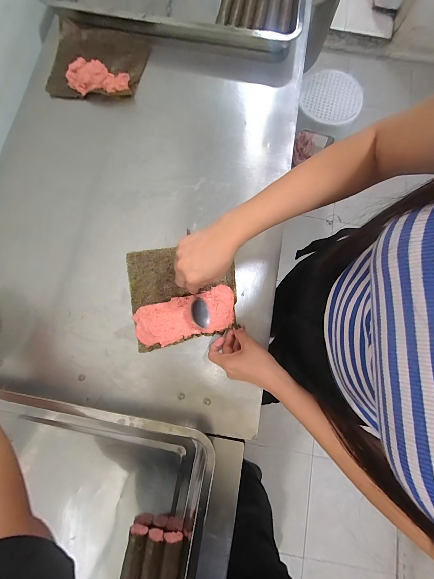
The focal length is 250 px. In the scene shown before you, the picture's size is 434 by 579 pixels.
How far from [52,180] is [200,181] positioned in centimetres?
30.9

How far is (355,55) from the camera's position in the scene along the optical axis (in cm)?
154.4

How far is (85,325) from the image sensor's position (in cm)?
45.4

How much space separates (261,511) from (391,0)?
103.60 inches

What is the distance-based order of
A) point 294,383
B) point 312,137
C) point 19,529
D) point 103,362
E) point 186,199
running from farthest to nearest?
point 312,137 > point 186,199 > point 103,362 > point 294,383 > point 19,529

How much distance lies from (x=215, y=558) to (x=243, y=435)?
190 mm

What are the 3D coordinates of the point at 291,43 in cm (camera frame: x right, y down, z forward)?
(16.5, -54.6, 54.8)

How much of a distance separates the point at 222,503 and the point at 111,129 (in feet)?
2.465

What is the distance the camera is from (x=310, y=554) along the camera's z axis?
1066 mm

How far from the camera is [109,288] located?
0.467m

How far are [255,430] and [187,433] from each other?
0.398ft

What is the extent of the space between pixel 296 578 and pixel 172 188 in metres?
1.499

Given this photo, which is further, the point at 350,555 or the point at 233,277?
the point at 350,555

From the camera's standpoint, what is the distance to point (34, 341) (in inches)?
17.67

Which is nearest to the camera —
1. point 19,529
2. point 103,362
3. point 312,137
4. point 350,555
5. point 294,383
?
point 19,529

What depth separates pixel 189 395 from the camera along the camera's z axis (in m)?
0.429

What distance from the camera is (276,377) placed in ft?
1.152

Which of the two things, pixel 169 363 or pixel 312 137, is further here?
pixel 312 137

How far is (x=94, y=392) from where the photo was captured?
0.429 m

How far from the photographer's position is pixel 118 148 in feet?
1.743

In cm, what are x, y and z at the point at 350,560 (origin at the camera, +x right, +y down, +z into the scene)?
(55.6, 113.2, 103.0)

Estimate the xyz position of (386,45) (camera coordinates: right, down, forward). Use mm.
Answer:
(1018, -1464, 1477)

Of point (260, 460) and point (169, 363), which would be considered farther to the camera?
point (260, 460)
